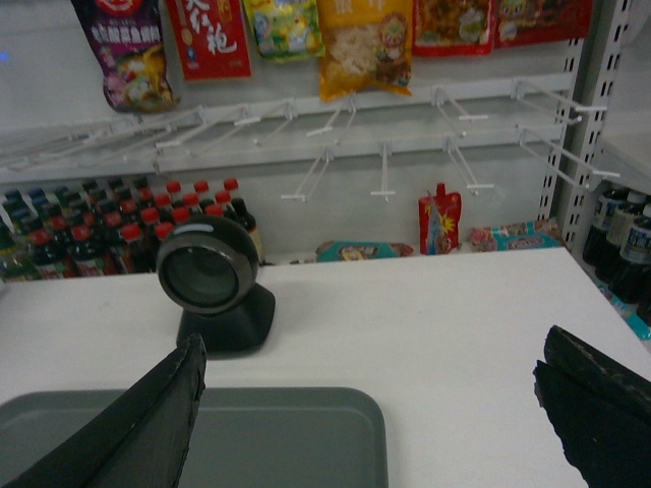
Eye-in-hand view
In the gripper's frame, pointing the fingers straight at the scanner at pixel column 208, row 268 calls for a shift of 5 inches left and 5 inches down.
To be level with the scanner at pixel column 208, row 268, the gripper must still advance 10 inches.
